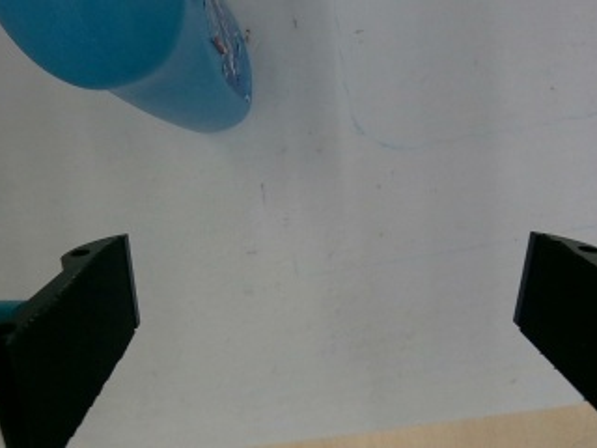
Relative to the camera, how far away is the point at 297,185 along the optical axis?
264 mm

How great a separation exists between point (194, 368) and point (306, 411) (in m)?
0.085

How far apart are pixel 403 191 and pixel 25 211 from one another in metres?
0.253

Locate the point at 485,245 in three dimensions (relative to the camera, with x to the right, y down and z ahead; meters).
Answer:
(0.123, 0.014, 0.272)

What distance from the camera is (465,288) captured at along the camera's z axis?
276 millimetres

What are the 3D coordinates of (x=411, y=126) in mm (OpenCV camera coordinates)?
(71, -62, 260)

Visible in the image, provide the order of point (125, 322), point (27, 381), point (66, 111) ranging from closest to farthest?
point (27, 381) < point (125, 322) < point (66, 111)

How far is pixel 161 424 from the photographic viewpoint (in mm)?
287

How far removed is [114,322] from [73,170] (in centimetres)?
21.1

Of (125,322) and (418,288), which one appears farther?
(418,288)

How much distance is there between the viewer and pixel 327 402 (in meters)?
0.286

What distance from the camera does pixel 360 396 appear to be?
28.6cm

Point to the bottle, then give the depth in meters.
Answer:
[138, 51], 0.102 meters

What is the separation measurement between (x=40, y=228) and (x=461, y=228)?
0.282m

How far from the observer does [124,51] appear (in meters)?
0.101

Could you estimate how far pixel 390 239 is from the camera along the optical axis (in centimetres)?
27.0

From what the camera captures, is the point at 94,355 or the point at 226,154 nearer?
the point at 94,355

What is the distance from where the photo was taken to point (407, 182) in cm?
26.5
